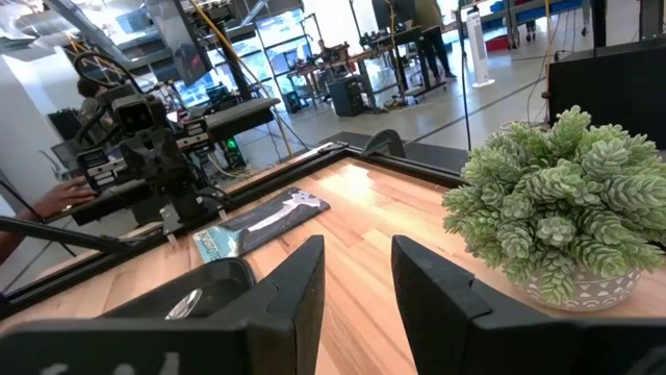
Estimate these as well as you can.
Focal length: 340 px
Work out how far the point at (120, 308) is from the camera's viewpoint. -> 43.8 cm
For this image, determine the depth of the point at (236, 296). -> 41.3 cm
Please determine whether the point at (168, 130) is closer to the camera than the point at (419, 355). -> No
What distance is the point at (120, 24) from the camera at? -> 452.8 cm
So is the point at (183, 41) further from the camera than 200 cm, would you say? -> No
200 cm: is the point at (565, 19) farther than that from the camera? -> Yes
